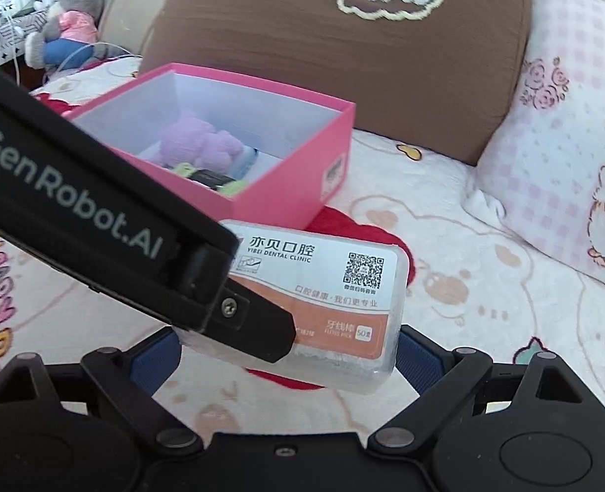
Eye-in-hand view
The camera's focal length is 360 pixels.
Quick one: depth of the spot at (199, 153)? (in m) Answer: 0.355 m
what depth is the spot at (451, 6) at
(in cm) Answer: 32.6 cm
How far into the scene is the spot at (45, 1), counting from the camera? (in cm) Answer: 77.9 cm
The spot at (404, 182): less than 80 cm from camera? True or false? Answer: True
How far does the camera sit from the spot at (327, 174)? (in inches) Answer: 12.9 in
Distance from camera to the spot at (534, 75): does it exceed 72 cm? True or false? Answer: False
